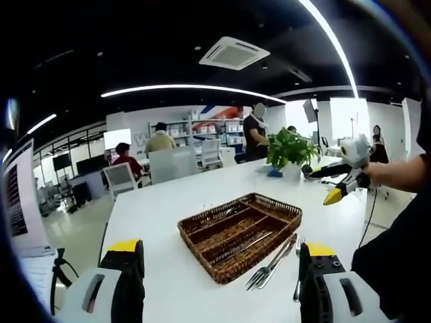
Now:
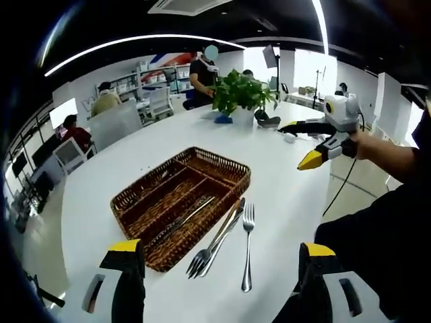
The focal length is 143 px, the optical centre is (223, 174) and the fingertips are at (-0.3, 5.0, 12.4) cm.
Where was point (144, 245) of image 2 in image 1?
[209, 261]
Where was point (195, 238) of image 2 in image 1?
[257, 259]
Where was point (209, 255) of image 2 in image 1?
[268, 272]
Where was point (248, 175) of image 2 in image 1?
[300, 215]
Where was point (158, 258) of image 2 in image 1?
[221, 272]
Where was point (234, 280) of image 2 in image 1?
[287, 292]
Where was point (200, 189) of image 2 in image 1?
[261, 225]
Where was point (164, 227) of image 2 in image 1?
[229, 249]
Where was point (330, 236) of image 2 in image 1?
[361, 262]
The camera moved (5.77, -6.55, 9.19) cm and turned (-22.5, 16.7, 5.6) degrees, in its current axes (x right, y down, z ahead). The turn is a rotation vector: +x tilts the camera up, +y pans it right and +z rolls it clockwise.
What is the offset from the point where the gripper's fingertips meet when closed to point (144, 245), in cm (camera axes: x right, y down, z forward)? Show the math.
Match in image 1: (209, 261)
Lens distortion: too large to triangulate
Estimated depth ≈ 25.6 cm
Right of the camera ≈ -17.9 cm
Down from the camera ≈ 16.2 cm
Offset = (right, down, depth) - fingertips = (-17.9, 16.2, 25.6) - (-0.3, 5.0, 12.4) = (-17.6, 11.2, 13.2) cm
If I closed now, would that point be between the fingertips? no
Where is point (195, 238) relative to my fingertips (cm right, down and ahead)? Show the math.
Match in image 1: (257, 259)
Lens distortion: too large to triangulate
Estimated depth ≈ 26.6 cm
Right of the camera ≈ -5.7 cm
Down from the camera ≈ 13.1 cm
Offset = (right, down, depth) - fingertips = (-5.7, 13.1, 26.6) - (-0.3, 5.0, 12.4) = (-5.4, 8.1, 14.2) cm
If I closed now, would that point be between the fingertips? no
